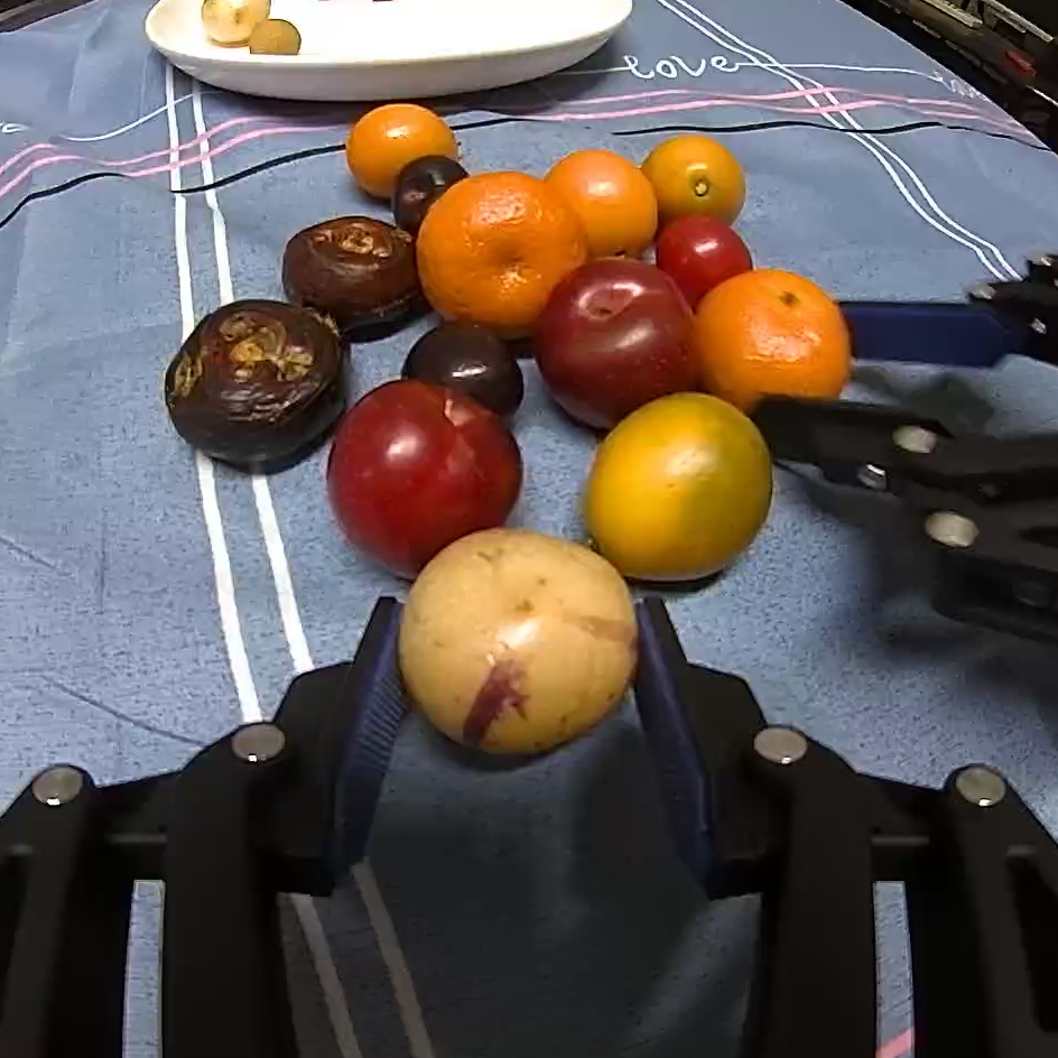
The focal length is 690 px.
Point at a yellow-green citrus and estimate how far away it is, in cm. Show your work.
Pixel: (677, 486)
Opposite edges: (677, 393), (677, 583)
Size in the image = 583 − 393 = 190 px
Actual size ≈ 3.8 cm
Depth = focal length × actual size / size in the image = 690 × 3.8 / 190 = 13.8 cm
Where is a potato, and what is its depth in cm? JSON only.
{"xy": [518, 641], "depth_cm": 9.9}
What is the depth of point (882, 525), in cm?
16.0
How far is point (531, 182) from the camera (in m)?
0.173
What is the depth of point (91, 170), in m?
0.213
